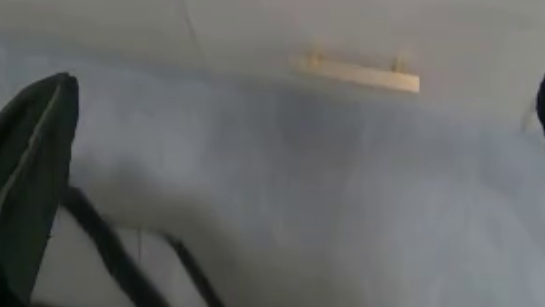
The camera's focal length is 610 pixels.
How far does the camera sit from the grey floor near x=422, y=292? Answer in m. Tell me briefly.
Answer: Along the camera's viewing axis, the grey floor near x=422, y=292 is 0.768 m out.
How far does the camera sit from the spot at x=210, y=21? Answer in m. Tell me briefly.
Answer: Along the camera's viewing axis, the spot at x=210, y=21 is 0.667 m out.
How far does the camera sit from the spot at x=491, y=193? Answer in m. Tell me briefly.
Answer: Along the camera's viewing axis, the spot at x=491, y=193 is 0.802 m out.
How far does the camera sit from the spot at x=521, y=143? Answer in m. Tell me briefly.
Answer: Along the camera's viewing axis, the spot at x=521, y=143 is 0.814 m out.
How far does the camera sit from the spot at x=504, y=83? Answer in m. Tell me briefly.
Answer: Along the camera's viewing axis, the spot at x=504, y=83 is 0.640 m out.
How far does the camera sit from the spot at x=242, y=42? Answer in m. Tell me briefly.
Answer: Along the camera's viewing axis, the spot at x=242, y=42 is 0.689 m out.
